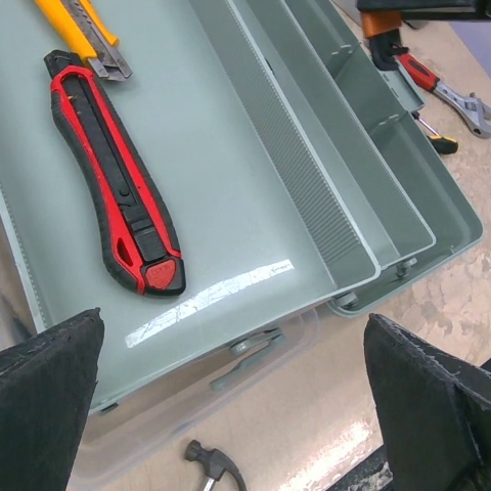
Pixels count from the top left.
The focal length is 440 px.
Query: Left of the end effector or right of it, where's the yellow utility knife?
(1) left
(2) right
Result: 1
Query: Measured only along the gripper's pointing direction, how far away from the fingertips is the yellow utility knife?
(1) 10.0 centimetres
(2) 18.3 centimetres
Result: 2
